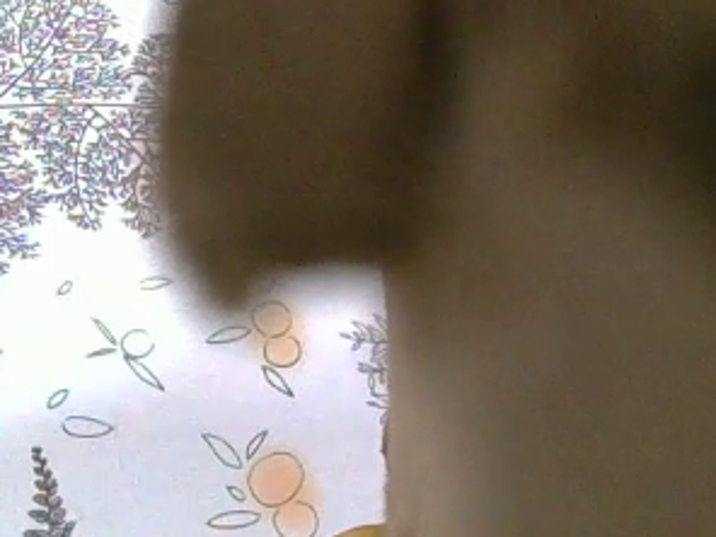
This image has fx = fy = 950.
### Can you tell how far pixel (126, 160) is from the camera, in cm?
22.5 cm

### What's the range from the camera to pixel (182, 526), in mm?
196 mm

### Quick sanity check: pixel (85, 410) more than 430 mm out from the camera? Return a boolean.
False

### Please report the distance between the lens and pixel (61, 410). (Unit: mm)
196 mm

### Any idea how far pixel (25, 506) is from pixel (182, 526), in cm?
3.1 cm

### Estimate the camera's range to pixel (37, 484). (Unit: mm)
188 mm

